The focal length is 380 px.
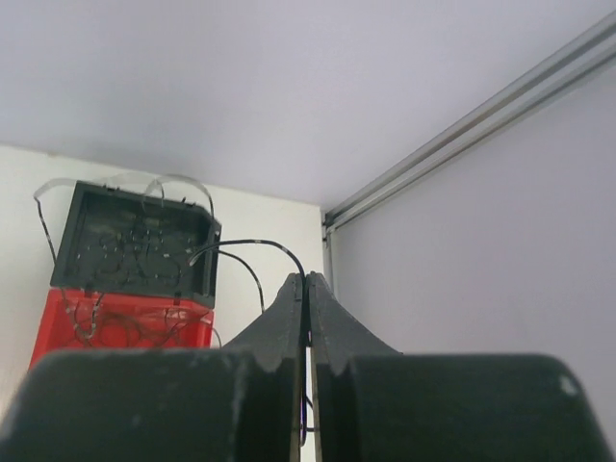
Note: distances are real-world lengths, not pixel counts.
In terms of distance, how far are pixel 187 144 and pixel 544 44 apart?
41.0 cm

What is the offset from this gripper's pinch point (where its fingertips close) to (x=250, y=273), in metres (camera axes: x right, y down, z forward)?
(-0.086, 0.039, 0.413)

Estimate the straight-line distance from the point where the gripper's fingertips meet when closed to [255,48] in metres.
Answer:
0.281

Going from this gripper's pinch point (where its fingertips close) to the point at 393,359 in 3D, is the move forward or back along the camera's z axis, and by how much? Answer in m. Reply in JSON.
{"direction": "back", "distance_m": 0.116}

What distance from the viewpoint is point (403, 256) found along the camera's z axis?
54.7 cm

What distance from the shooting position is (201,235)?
0.515m

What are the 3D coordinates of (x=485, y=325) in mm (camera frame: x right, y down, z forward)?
(198, 101, 419)

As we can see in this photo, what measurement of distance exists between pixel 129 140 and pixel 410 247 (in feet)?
1.313

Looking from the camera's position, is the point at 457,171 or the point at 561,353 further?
the point at 457,171

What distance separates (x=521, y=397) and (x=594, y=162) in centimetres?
41.3

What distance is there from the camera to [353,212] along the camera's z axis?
0.647 meters

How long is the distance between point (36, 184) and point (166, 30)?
0.913 ft

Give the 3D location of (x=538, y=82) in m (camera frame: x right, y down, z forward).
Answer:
(0.239, -0.160, 0.387)

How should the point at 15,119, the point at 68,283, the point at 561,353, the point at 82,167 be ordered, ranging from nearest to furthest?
1. the point at 561,353
2. the point at 68,283
3. the point at 15,119
4. the point at 82,167

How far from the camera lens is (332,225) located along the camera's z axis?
694mm

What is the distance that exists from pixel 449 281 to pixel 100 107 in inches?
17.98

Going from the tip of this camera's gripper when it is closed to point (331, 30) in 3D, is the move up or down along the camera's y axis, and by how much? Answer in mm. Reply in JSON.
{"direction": "up", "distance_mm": 202}

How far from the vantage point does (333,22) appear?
0.327m

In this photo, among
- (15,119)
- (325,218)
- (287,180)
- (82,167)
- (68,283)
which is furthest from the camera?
(325,218)

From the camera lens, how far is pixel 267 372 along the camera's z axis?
1.61 inches

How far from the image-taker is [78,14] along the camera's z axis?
308mm

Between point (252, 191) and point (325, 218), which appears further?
point (325, 218)

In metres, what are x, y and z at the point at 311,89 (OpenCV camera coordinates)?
(0.002, -0.157, 0.403)

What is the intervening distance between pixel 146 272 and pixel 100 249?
58 millimetres

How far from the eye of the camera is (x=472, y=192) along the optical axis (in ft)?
1.511

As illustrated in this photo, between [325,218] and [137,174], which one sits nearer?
[137,174]

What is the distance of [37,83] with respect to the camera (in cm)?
37.4
